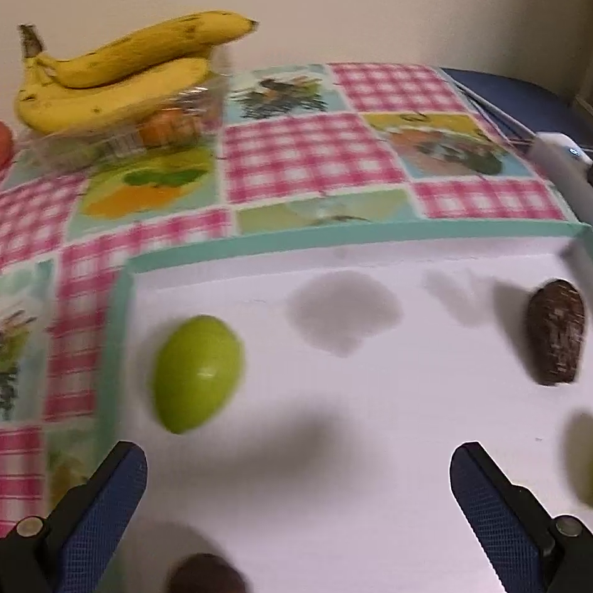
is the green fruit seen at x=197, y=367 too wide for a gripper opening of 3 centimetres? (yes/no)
Yes.

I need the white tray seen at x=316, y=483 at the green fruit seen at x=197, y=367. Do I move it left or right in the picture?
left

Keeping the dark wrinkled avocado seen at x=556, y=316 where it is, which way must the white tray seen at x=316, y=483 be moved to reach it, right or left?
right

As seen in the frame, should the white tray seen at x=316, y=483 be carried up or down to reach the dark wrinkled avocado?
up

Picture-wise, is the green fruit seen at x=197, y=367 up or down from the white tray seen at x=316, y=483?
up

